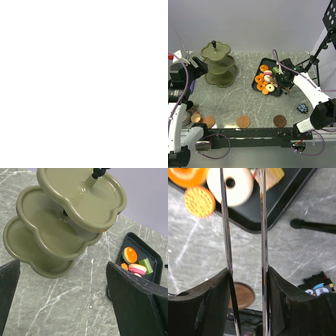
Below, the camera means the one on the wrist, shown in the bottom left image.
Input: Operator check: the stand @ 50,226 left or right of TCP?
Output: Left
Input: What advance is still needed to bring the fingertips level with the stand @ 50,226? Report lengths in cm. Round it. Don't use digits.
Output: Nineteen centimetres
